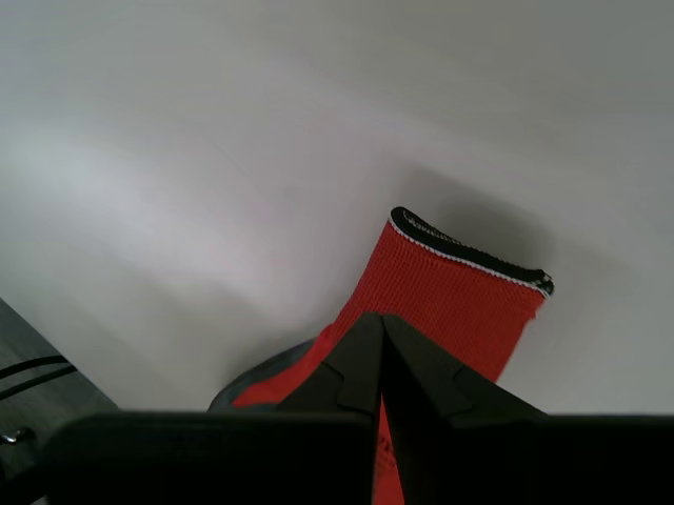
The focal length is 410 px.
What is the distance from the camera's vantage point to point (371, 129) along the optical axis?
0.204 meters

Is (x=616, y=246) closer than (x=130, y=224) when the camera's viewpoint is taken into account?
Yes

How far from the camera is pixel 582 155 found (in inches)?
6.70

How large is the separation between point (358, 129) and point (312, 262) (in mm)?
75

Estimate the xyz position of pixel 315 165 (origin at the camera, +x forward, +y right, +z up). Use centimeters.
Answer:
(21.8, -1.5, 4.8)

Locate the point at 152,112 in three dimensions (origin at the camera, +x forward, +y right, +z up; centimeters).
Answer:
(25.7, -12.2, 9.1)

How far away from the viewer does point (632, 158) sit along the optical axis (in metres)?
0.164

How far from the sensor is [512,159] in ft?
0.594

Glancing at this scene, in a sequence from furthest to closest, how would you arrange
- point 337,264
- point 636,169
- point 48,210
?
point 48,210 > point 337,264 > point 636,169

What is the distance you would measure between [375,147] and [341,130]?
21 mm

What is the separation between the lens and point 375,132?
203 millimetres

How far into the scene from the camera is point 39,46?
285 millimetres

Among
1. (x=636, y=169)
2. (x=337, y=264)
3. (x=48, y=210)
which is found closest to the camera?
(x=636, y=169)

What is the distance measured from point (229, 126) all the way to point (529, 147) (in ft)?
0.530

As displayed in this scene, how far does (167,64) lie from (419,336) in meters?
0.242

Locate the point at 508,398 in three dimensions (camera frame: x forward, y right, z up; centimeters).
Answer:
(6.2, 2.5, -2.2)

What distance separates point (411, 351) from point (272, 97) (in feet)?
0.609

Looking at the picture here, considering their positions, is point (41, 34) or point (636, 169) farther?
point (41, 34)

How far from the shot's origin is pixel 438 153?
193mm

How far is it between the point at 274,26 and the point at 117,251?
0.186m

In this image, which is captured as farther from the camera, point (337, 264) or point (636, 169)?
point (337, 264)

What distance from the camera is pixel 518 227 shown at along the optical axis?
18.5cm

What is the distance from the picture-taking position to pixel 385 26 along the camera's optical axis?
19.4 cm
